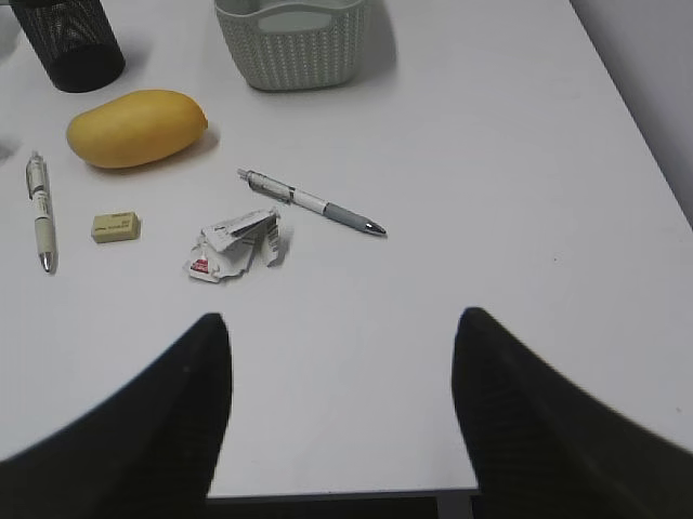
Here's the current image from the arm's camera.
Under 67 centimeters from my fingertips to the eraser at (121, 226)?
yep
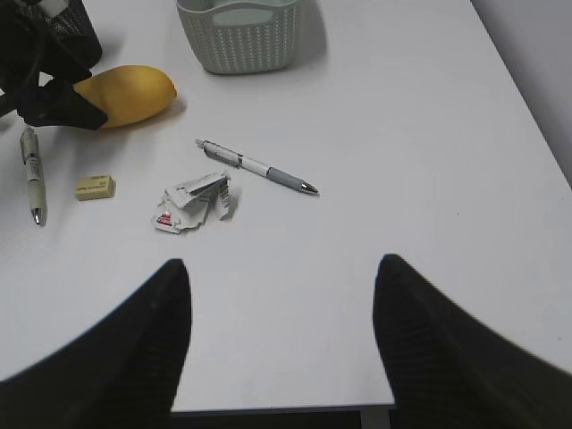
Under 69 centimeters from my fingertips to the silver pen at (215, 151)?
yep
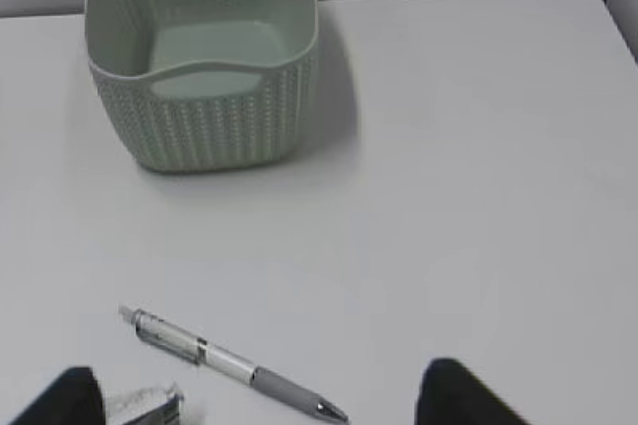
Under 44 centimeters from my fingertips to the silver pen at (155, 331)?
yep
